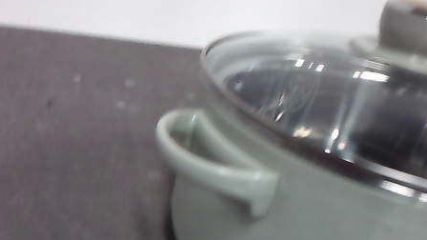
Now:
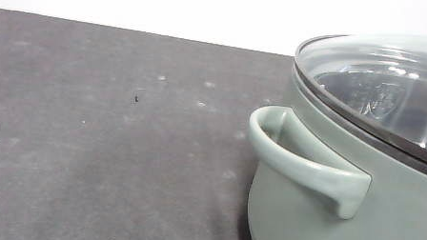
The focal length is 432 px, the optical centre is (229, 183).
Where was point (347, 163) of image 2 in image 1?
[256, 163]
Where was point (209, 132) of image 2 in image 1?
[130, 134]
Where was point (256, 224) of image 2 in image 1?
[180, 226]
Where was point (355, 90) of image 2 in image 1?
[268, 85]
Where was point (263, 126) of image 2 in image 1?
[172, 132]
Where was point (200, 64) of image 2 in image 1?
[118, 62]
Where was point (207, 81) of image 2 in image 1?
[127, 80]
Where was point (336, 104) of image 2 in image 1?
[241, 107]
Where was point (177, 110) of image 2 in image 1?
[96, 112]
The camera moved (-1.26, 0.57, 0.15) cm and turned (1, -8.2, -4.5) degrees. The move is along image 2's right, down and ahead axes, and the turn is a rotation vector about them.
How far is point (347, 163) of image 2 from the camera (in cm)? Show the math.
Same point in image 1: (256, 163)
Lens distortion: small
Without the rotation = (256, 163) rotated by (-1, 8.2, 4.5) degrees = (320, 175)
Shift in x = 320 - 347 = -27 px
Pixels from centre = 320 - 229 = 91 px
Depth = (focal length * move right - pixels from centre * move ahead) / shift = (432 * (-1.26) - 91 * 0.15) / (-27) = (-544.32 - 13.65) / (-27) = -557.97 / (-27) = 20.7 cm
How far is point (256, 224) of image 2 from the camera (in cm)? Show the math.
Same point in image 1: (180, 226)
Lens distortion: small
Without the rotation = (180, 226) rotated by (-1, 8.2, 4.5) degrees = (238, 232)
Shift in x = 238 - 256 = -18 px
Pixels from centre = 238 - 229 = 9 px
Depth = (focal length * move right - pixels from centre * move ahead) / shift = (432 * (-1.26) - 9 * 0.15) / (-18) = (-544.32 - 1.35) / (-18) = -545.67 / (-18) = 30.3 cm
